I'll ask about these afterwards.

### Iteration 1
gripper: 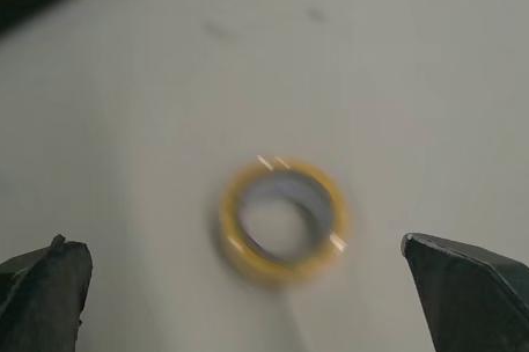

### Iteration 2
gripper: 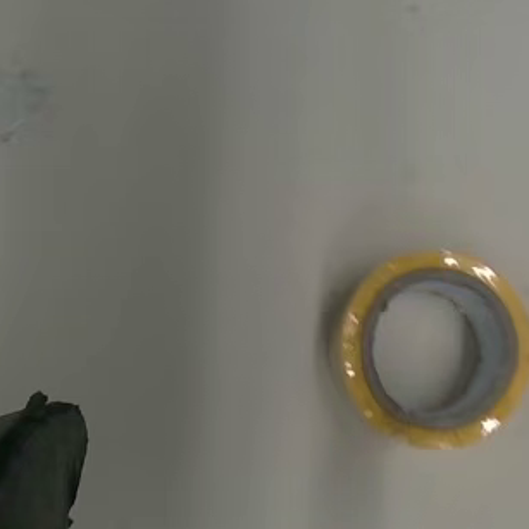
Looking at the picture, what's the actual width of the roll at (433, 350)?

Just about 4.4 centimetres.

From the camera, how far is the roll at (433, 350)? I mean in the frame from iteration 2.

Looks like 15.8 centimetres.

